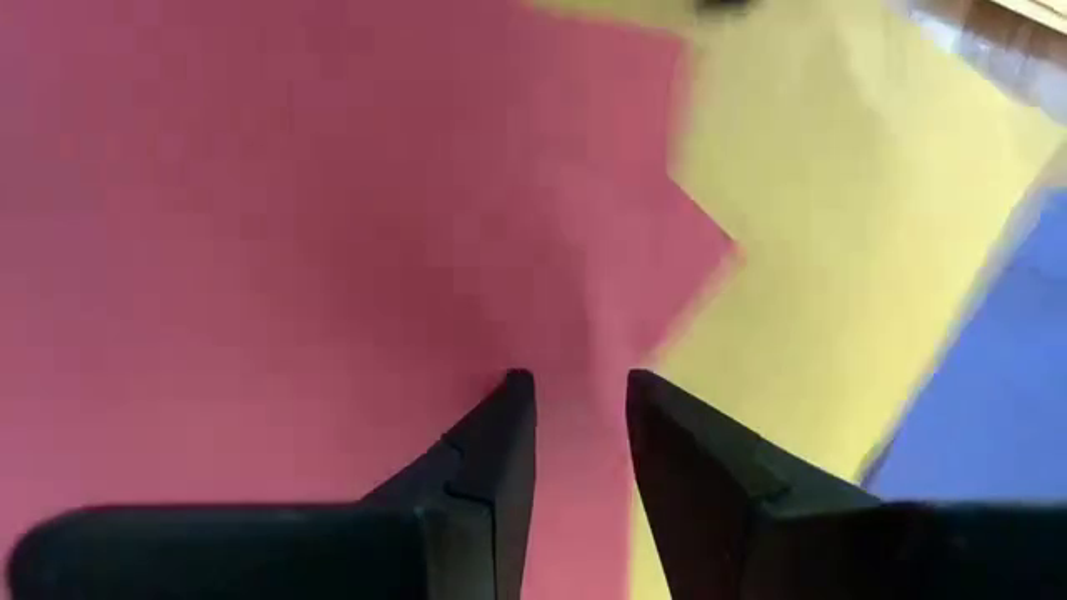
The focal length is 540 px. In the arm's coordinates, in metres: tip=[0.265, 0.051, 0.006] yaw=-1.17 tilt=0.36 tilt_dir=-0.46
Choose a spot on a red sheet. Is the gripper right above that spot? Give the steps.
Red sheet: pixel (582, 325)
Going straight down, the gripper lands at: (575, 390)
Offset right in the picture ≈ 0.000 m
Offset up in the picture ≈ 0.014 m
Picture right, in the arm's axes = (cos(yaw), sin(yaw)) = (cos(-1.17), sin(-1.17)) = (0.390, -0.921)
Picture up, in the arm's axes = (-sin(yaw), cos(yaw)) = (0.921, 0.390)
Move = offset right × picture right + offset up × picture up = 0.000 × (0.390, -0.921) + 0.014 × (0.921, 0.390) = (0.013, 0.005) m
Target = tip + move = (0.265, 0.051) + (0.013, 0.005) = (0.278, 0.056) m
Length of the move = √(0.013² + 0.005²) = 0.014 m
Lined up (within 0.02 m)? 0.014 < 0.02, so yes
